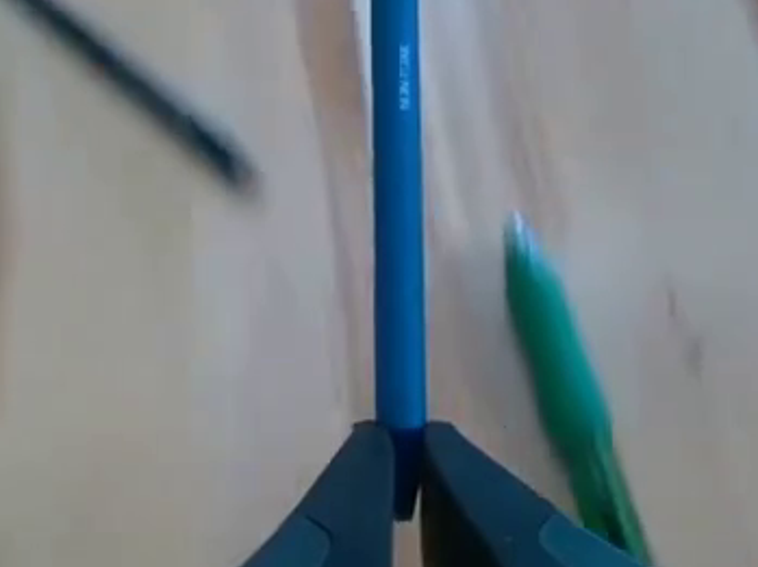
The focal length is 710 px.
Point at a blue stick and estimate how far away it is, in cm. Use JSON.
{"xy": [394, 203], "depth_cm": 11.1}
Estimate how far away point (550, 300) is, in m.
0.134
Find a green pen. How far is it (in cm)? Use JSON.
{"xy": [567, 385], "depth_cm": 12.7}
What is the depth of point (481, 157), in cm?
15.6
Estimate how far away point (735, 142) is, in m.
0.144
